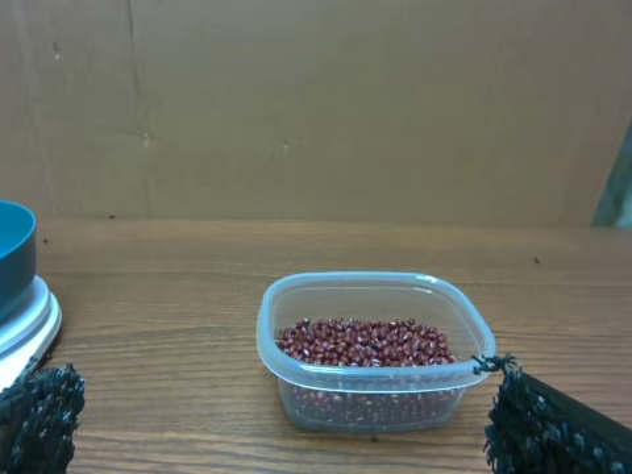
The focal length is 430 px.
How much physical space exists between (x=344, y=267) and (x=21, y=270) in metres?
0.33

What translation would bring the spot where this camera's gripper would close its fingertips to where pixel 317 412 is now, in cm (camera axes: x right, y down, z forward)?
(0.7, 8.3, 19.1)

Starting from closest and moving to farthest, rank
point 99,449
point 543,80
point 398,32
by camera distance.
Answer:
1. point 99,449
2. point 398,32
3. point 543,80

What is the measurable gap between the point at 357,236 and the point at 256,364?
0.914ft

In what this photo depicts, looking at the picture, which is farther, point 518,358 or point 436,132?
point 436,132

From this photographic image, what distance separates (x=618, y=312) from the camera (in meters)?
0.46

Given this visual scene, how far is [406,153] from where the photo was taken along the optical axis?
1.948 feet

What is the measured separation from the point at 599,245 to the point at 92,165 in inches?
27.74

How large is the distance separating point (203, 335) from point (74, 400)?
1.006ft

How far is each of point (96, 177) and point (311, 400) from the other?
1.551 feet

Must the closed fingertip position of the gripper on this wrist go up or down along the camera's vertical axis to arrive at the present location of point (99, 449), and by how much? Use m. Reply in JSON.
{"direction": "down", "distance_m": 0.108}

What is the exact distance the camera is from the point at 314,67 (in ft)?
1.77

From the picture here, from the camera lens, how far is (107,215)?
60.9 centimetres

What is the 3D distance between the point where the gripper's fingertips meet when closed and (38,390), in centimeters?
5.0

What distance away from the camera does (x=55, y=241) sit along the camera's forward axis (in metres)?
0.53

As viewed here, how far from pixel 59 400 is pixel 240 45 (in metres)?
0.52

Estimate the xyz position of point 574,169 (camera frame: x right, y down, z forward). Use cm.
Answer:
(36.1, -9.5, 61.7)

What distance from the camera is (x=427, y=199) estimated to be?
2.052 feet

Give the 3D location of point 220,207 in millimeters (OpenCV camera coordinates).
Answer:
(-139, -43, 615)

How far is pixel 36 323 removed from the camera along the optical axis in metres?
0.34

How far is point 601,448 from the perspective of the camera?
2.64 inches

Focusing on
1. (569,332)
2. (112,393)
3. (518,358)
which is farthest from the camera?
(569,332)

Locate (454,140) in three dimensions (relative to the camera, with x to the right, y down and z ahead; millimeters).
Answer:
(187, -131, 590)

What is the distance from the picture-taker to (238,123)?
56.4 centimetres

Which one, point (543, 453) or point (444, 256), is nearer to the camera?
point (543, 453)

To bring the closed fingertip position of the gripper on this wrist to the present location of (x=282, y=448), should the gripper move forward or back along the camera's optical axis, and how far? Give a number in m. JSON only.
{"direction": "forward", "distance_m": 0.194}

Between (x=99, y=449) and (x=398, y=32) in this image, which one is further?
(x=398, y=32)
